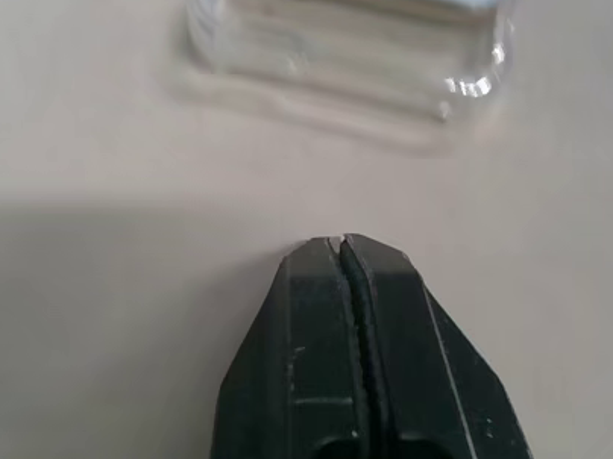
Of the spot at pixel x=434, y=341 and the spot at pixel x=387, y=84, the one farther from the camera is the spot at pixel x=387, y=84.
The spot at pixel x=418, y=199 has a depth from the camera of 11 centimeters.
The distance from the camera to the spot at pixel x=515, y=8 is 12 centimeters.
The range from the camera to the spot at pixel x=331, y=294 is 7 centimeters.
